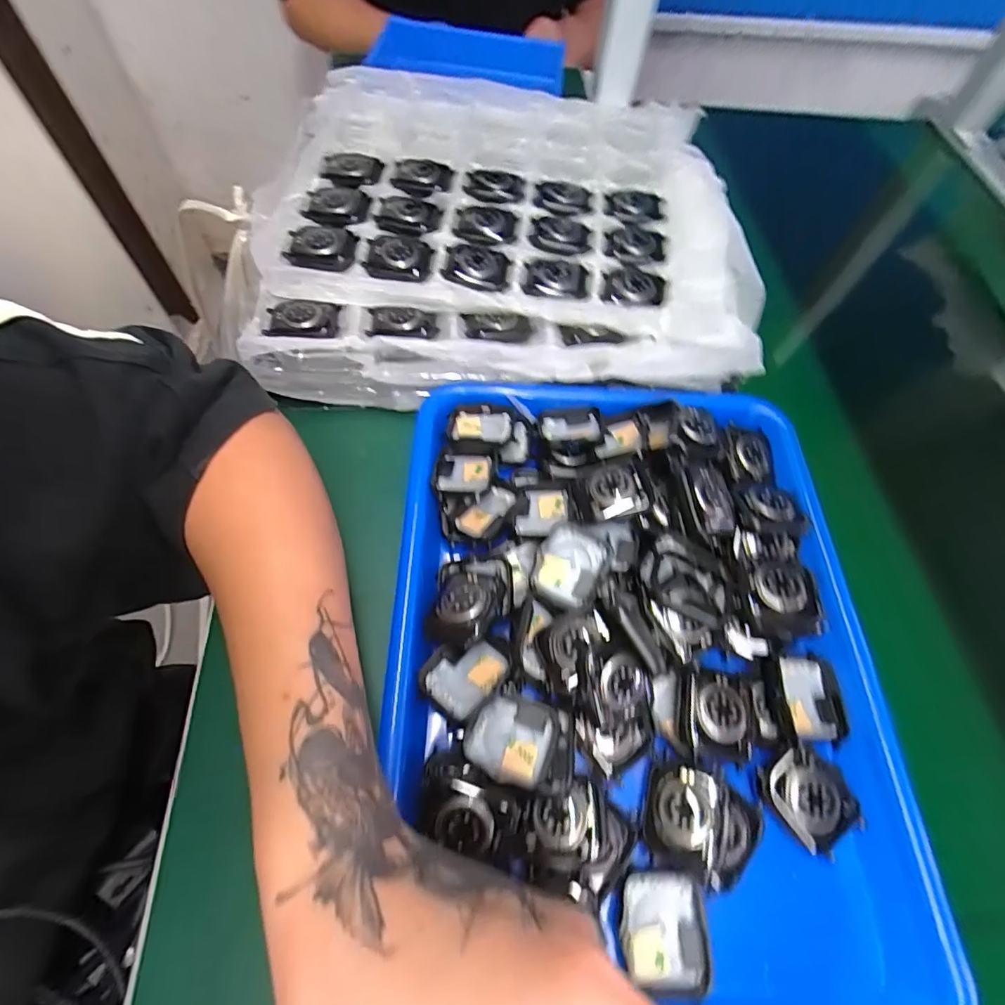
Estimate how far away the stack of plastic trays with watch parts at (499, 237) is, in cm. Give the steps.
Edges: (247, 240), (763, 289)
Actual size ≈ 41.1 cm
Size in the image = √((763 − 247)² + (289 − 240)²) = 518 px
Focal length ≈ 500 px
Depth = focal length × actual size ÷ size in the image = 500 × 41.1 ÷ 518 = 39.7 cm
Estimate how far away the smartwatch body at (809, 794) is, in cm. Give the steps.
Edges: (774, 756), (842, 837)
Actual size ≈ 5.1 cm
Size in the image = √((842 − 774)² + (837 − 756)²) = 106 px
Depth = focal length × actual size ÷ size in the image = 500 × 5.1 ÷ 106 = 24.1 cm
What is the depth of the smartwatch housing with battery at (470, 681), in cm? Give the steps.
Edges: (495, 647), (436, 709)
Actual size ≈ 4.4 cm
Size in the image = √((495 − 436)² + (709 − 647)²) = 86 px
Depth = focal length × actual size ÷ size in the image = 500 × 4.4 ÷ 86 = 25.6 cm
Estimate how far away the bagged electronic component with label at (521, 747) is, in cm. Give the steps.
Edges: (463, 736), (567, 736)
Actual size ≈ 5.0 cm
Size in the image = 567 − 463 = 104 px
Depth = focal length × actual size ÷ size in the image = 500 × 5.0 ÷ 104 = 24.0 cm
